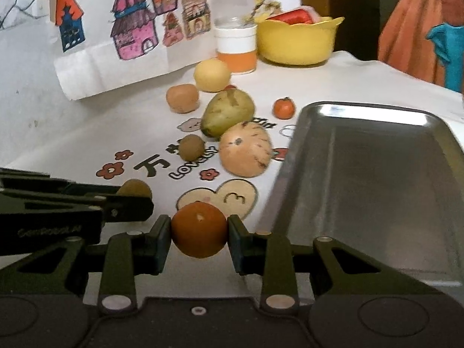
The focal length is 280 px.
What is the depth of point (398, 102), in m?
0.368
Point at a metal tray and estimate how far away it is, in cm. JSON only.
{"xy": [385, 181], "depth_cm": 22.1}
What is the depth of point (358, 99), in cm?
39.1
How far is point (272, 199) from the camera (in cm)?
21.8
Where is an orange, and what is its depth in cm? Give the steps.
Location: (198, 226)
Opposite edges: (199, 201), (199, 258)
Size in pixels = 258 - 201 = 57 px
Actual size: about 2.9 cm
Depth = focal length * actual size / size in pixels = 280 * 2.9 / 57 = 14.2 cm
